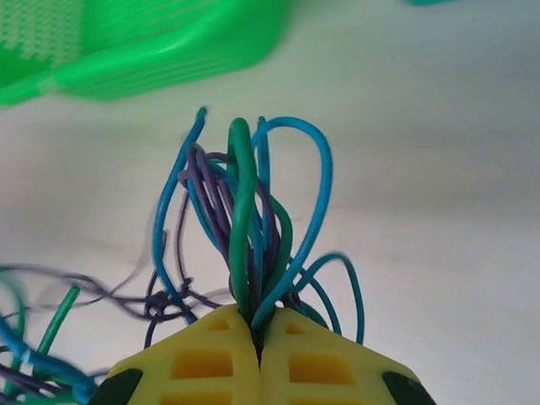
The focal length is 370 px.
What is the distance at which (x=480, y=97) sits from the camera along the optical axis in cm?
21.0

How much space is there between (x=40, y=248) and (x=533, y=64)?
0.406 m

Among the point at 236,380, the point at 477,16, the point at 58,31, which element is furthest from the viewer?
the point at 58,31

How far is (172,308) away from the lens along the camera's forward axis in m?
0.283

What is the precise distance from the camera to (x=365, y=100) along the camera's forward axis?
0.777ft

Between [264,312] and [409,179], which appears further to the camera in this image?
[409,179]

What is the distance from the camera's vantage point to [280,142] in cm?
25.7

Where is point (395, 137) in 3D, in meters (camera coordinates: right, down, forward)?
(0.075, -0.039, 0.227)

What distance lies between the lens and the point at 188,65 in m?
0.243

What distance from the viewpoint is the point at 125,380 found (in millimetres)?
60

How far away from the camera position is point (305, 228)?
0.243m

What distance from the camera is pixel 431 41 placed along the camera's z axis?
22.4 centimetres

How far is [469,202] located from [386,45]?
0.359ft

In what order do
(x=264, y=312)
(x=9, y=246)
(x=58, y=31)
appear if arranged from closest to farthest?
(x=264, y=312)
(x=58, y=31)
(x=9, y=246)

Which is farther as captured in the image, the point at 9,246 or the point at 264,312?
the point at 9,246

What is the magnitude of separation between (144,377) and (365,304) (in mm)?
181

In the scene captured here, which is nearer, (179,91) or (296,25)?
(296,25)

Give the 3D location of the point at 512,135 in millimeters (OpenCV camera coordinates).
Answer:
(130, -36, 202)

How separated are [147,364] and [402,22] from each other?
24.2cm

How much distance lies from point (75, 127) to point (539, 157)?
362 millimetres

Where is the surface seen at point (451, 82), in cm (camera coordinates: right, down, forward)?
(10.5, -7.0, 21.7)

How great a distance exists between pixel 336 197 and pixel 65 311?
255 mm

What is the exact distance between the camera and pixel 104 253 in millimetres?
313
